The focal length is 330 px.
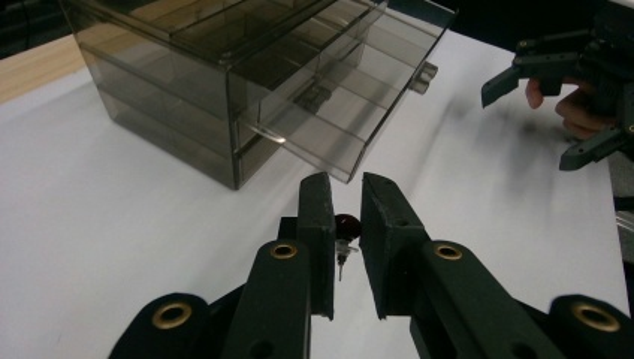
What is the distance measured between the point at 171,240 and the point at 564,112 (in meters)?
0.382

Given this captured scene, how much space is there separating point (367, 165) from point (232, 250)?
137 millimetres

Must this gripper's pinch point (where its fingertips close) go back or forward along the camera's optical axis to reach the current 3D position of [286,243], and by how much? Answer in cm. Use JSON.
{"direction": "back", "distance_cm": 4.0}

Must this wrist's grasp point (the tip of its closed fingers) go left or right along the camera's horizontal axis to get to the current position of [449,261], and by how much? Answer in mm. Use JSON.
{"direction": "right", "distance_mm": 18}

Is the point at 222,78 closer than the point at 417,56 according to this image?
Yes

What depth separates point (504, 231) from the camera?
265 mm

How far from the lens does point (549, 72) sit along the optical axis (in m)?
0.297

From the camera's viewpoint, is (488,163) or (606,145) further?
(488,163)

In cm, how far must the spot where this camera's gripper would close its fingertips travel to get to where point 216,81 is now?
11.0

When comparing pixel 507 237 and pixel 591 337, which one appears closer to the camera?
pixel 591 337

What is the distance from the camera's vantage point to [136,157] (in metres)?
0.254

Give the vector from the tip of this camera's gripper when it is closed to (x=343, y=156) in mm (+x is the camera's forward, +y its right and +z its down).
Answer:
(59, 4, -20)

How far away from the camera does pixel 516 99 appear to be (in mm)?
392

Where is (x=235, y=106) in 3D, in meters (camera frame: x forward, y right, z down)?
(0.187, -0.047, -0.042)

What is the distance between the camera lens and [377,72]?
38.8 centimetres

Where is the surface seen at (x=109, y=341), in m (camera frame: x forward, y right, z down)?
(0.176, -0.113, 0.088)

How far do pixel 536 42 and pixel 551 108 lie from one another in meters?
0.126

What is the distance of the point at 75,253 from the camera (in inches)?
7.92

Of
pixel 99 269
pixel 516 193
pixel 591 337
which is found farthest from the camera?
pixel 516 193

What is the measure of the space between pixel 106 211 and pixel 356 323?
183mm

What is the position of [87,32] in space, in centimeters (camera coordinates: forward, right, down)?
(20.8, -14.8, -9.5)

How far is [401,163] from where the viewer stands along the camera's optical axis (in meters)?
0.296

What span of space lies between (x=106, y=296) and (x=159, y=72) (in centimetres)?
13.8

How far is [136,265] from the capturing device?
20.3 cm

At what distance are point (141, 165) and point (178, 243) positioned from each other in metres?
0.077

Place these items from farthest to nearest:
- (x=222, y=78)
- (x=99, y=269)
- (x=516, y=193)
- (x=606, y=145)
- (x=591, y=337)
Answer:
(x=516, y=193) → (x=606, y=145) → (x=99, y=269) → (x=222, y=78) → (x=591, y=337)

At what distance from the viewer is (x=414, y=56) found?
268mm
